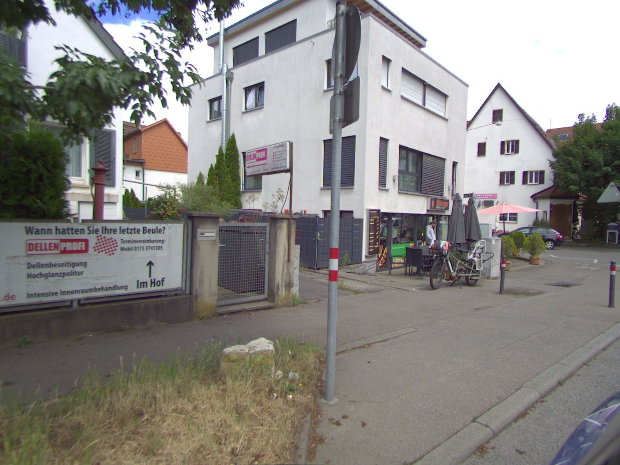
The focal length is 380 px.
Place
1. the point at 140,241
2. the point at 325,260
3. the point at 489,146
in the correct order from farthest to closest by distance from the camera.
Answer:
the point at 489,146, the point at 325,260, the point at 140,241

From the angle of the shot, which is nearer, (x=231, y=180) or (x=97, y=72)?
(x=97, y=72)

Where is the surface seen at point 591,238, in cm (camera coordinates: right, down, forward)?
(2095, 46, 2999)

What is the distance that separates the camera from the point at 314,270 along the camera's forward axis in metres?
10.9

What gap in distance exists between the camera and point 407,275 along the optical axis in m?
12.2

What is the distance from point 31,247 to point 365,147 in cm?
1029

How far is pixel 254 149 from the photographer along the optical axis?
7220mm

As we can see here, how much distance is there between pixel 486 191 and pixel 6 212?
35516 mm

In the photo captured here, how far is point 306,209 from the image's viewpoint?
1392 centimetres

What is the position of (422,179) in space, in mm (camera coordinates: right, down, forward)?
(4649, -2108, 16192)

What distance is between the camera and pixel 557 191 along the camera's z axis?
30.1m

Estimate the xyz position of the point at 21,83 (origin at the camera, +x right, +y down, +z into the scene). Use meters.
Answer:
(-1.21, -0.60, 1.54)

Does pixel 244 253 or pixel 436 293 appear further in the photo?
pixel 436 293

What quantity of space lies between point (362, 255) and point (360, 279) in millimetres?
3041

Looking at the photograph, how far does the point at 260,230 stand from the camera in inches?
278

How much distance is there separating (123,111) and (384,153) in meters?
12.3

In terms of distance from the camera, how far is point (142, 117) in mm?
1874

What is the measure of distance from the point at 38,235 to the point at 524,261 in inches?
705

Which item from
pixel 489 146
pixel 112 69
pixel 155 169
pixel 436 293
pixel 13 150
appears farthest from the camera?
pixel 489 146

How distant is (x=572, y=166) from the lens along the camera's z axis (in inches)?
1104

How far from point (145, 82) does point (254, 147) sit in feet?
18.4

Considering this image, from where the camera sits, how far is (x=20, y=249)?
13.5ft

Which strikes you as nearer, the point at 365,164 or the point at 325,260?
the point at 325,260
